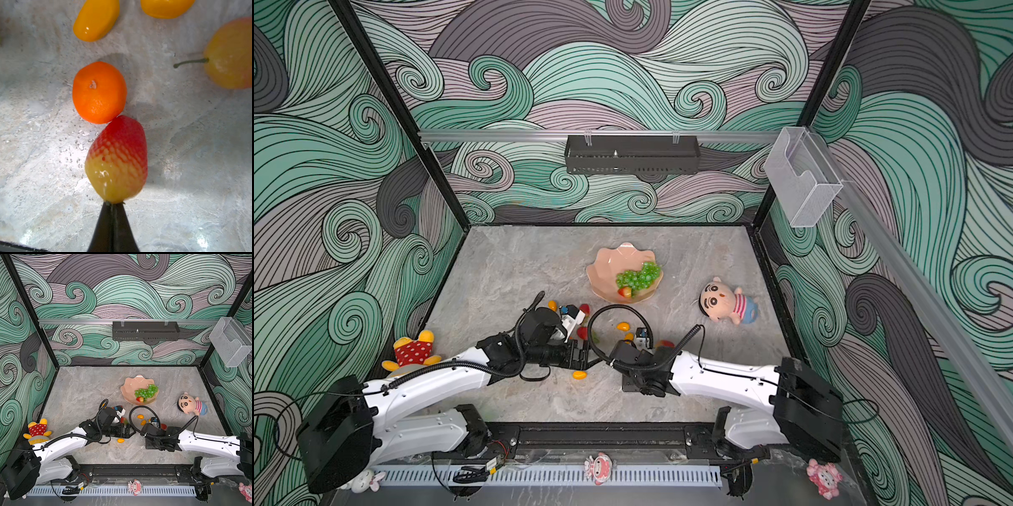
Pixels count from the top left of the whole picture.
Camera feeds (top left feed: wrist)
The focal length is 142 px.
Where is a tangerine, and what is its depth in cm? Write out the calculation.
Location: (98, 92)
Edge pixels: (74, 105), (124, 80)
Apparent span = √((124 − 74)² + (105 − 80)²) = 56 px
Real span ≈ 4.2 cm
Depth = focal length × real span ÷ apparent span = 142 × 4.2 ÷ 56 = 10.7 cm
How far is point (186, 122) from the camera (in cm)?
12.1
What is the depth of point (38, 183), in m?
0.151
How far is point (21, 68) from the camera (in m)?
0.136
